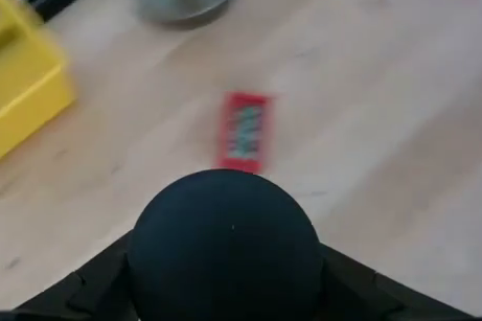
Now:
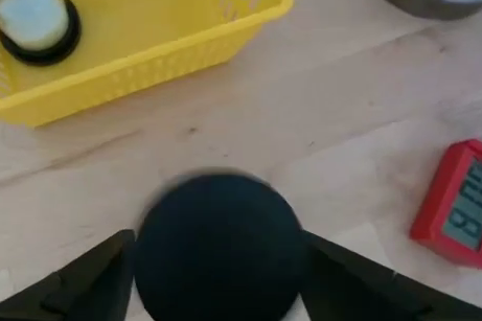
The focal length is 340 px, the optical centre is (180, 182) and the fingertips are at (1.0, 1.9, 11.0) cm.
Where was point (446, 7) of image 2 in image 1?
[202, 17]
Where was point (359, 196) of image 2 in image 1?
[180, 153]
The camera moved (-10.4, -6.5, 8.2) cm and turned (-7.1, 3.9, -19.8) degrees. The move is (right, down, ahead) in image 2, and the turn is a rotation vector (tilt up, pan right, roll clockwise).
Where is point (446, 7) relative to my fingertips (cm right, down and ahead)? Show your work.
Match in image 1: (202, 17)
Lens distortion: small
Without the rotation = (202, 17) rotated by (7.1, -3.9, 19.8) degrees = (245, -21)
Parallax in x = 245 - 446 = -201 px
Pixels from centre = 245 - 180 = 65 px
Depth = (focal length * move right - pixels from centre * move ahead) / parallax = (340 * (-10.4) - 65 * 8.2) / (-201) = (-3536 - 533) / (-201) = -4069 / (-201) = 20.2 cm
Right of the camera: about 16.1 cm
Down from the camera: about -10.5 cm
From the fingertips = (right, down, depth) - fingertips = (16.1, -10.5, 20.2) - (1.0, 1.9, 11.0) = (15.1, -12.4, 9.2) cm
Between the fingers? no
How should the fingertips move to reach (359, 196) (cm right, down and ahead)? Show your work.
Match in image 1: (180, 153)
Lens distortion: small
Without the rotation = (180, 153) rotated by (7.1, -3.9, 19.8) degrees = (174, 108)
Parallax in x = 174 - 359 = -185 px
Pixels from centre = 174 - 180 = -6 px
Depth = (focal length * move right - pixels from centre * move ahead) / parallax = (340 * (-10.4) - (-6) * 8.2) / (-185) = (-3536 - (-49.2)) / (-185) = -3486.8 / (-185) = 18.8 cm
Right of the camera = (x - centre x) * depth / focal length = (359 - 180) * 18.8 / 340 = 9.9 cm
Down from the camera = (y - centre y) * depth / focal length = (196 - 182) * 18.8 / 340 = 0.8 cm
From the fingertips = (right, down, depth) - fingertips = (9.9, 0.8, 18.8) - (1.0, 1.9, 11.0) = (8.9, -1.1, 7.8) cm
Between the fingers? no
